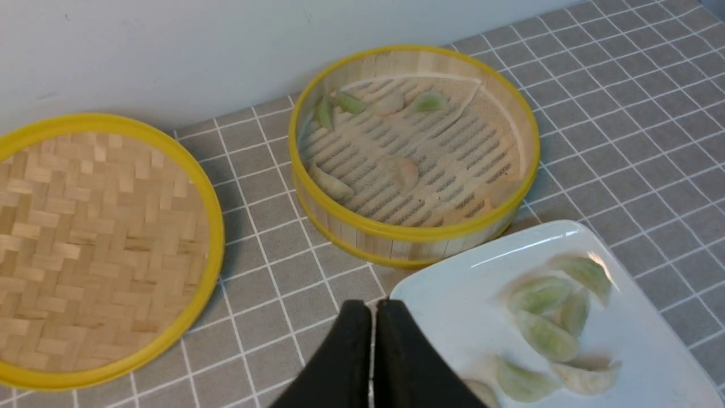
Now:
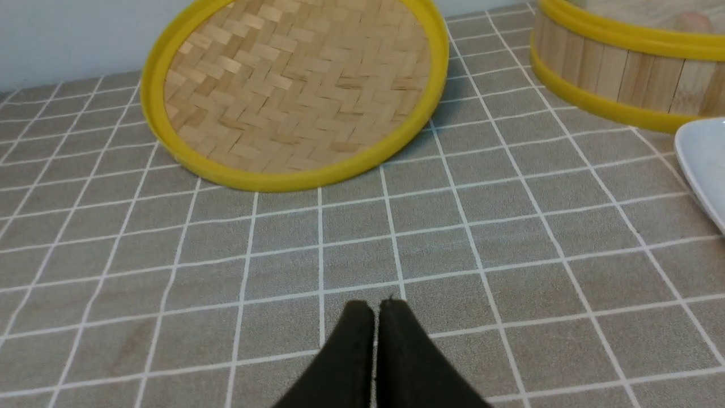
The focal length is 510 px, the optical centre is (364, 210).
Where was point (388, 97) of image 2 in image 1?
[177, 264]
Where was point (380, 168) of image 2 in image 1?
[181, 340]
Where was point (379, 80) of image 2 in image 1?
[165, 243]
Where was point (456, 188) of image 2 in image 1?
[245, 354]
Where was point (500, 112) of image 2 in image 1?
[274, 254]
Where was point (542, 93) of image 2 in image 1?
[305, 227]
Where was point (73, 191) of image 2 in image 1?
out of view
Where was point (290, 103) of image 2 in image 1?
[84, 275]
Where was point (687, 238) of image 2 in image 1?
hidden
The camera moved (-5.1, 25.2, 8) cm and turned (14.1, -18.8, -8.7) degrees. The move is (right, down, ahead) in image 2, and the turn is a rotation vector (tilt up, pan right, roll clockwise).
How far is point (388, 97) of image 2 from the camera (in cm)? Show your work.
Same point in image 1: (177, 264)
Lens distortion: small
Without the rotation = (177, 264) rotated by (-14.1, 18.8, 8.7) degrees = (332, 373)
Disparity in y = 373 - 97 = 276 px
Pixels from centre = 373 - 210 = 163 px
Depth = (focal length · move down - pixels from centre · move ahead) / disparity = (510 · 25.2 - 163 · 8) / 276 = (12852 - 1304) / 276 = 11548 / 276 = 41.8 cm
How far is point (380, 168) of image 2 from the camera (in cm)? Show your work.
Same point in image 1: (181, 340)
Lens distortion: small
Without the rotation = (181, 340) rotated by (-14.1, 18.8, 8.7) degrees = (320, 453)
Disparity in y = 453 - 168 = 285 px
Pixels from centre = 453 - 210 = 243 px
Depth = (focal length · move down - pixels from centre · move ahead) / disparity = (510 · 25.2 - 243 · 8) / 285 = (12852 - 1944) / 285 = 10908 / 285 = 38.3 cm
